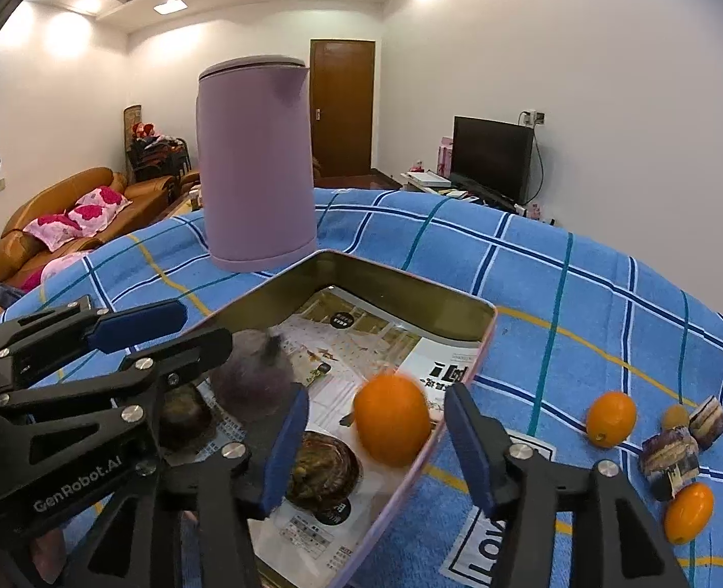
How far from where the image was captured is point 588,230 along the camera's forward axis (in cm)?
116.4

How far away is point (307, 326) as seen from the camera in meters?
0.241

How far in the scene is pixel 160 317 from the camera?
0.137 meters

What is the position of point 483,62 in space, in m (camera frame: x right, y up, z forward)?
(0.814, 1.626, 1.608)

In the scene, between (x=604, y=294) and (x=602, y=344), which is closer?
(x=602, y=344)

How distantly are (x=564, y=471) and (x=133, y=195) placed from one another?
3554 millimetres

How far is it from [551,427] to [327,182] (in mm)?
3910

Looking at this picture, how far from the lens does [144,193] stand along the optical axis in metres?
2.499

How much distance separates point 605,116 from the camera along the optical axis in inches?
35.54

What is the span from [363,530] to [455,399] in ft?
0.263

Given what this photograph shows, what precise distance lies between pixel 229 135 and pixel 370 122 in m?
4.257

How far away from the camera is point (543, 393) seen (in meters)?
0.181

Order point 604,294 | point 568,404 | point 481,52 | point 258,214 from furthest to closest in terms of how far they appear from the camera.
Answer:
point 481,52
point 258,214
point 604,294
point 568,404

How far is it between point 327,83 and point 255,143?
4.189m

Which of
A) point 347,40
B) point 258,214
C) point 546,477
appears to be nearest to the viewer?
point 546,477

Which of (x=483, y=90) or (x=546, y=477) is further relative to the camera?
(x=483, y=90)

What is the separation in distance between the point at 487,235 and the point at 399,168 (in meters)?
3.343

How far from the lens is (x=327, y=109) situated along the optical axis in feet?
12.011

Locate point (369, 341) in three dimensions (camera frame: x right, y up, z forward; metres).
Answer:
(0.006, -0.035, 0.227)

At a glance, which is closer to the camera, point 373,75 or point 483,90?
point 483,90

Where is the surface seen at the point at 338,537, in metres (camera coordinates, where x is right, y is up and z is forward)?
(-0.012, -0.110, 0.111)

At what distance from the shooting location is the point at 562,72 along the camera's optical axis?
3.422ft

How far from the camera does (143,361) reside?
0.293ft
